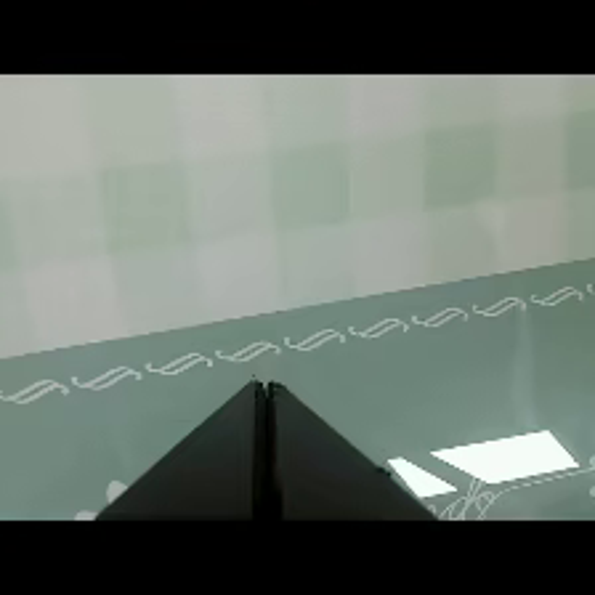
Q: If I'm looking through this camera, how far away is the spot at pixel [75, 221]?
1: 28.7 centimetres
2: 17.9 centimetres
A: 1
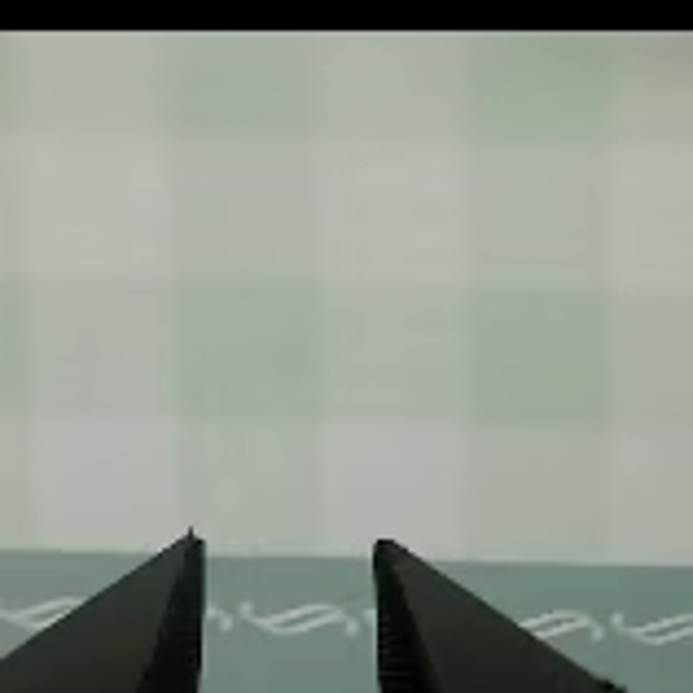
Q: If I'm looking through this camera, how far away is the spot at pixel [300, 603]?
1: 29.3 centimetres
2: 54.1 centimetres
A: 1
